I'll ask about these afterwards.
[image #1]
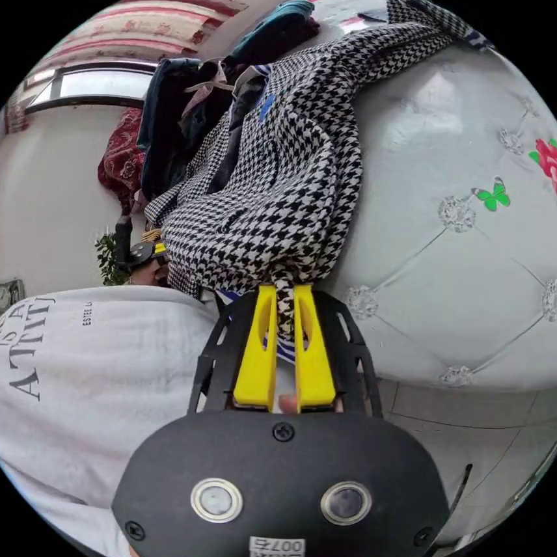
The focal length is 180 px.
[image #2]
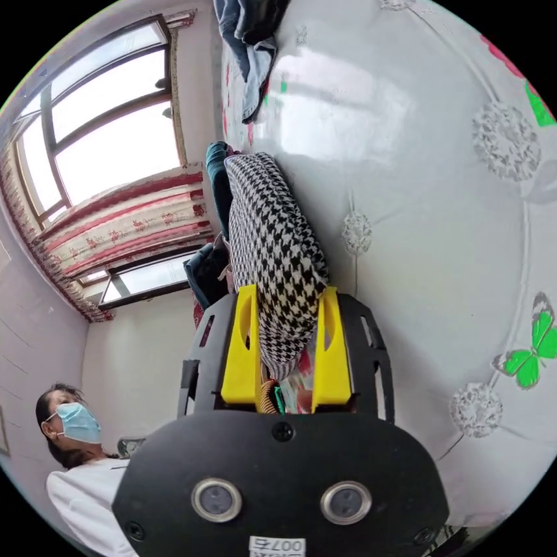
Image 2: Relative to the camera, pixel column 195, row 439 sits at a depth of 3.7cm.
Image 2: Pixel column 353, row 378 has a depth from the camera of 6.2cm.
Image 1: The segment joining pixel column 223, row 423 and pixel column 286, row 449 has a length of 2.0cm.
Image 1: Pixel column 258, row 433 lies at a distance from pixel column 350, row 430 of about 2.7cm.
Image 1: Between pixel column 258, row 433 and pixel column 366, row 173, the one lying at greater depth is pixel column 366, row 173.
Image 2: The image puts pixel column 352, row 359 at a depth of 6.8cm.
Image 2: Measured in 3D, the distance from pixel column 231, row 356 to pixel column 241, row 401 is 2.0cm.
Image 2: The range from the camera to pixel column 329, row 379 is 6.2cm.
